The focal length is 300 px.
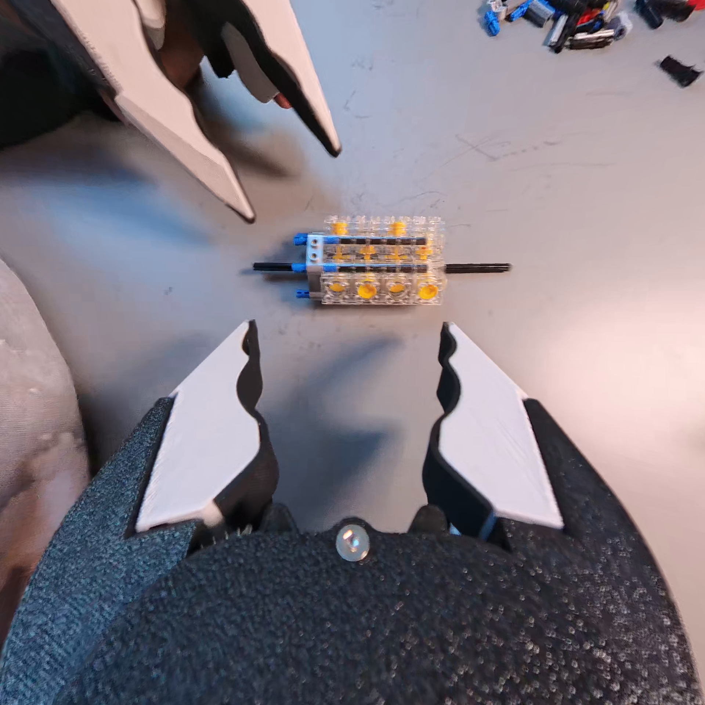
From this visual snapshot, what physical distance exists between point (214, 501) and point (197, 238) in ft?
0.595

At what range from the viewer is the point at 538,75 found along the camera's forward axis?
7.79 inches

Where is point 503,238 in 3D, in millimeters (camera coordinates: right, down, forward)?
(92, -70, 181)

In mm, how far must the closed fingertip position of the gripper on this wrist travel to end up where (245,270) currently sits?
84

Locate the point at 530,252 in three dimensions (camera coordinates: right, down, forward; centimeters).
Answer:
(10.7, -6.1, 17.8)

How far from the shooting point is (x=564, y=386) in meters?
0.164

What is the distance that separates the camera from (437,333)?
0.568 ft

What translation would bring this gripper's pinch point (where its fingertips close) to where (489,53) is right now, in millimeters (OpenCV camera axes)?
(94, -191, 50)

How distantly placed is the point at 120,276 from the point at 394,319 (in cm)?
17.6

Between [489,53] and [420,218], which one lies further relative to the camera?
[489,53]

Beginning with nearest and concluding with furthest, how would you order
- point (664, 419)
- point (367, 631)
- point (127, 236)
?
point (367, 631) → point (664, 419) → point (127, 236)

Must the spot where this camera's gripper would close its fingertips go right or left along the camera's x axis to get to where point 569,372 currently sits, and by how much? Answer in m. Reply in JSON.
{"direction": "right", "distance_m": 0.121}

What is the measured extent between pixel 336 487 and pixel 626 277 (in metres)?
0.205

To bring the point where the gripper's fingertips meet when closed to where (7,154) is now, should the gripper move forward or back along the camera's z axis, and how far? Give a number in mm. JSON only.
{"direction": "forward", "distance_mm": 56}

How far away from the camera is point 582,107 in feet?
0.630

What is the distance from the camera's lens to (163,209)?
7.71 inches

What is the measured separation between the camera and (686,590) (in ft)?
0.477

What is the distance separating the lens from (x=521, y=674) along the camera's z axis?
0.039 meters

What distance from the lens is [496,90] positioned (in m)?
0.198

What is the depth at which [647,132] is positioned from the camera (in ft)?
0.613

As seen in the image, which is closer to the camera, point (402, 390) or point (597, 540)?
point (597, 540)

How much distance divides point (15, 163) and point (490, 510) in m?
0.344

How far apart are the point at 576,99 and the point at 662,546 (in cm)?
26.7

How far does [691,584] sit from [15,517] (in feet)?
1.047

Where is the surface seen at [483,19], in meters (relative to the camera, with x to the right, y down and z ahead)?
(0.092, -0.234, 0.208)

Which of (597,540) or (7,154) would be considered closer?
(597,540)

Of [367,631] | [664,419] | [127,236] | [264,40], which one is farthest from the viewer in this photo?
[127,236]
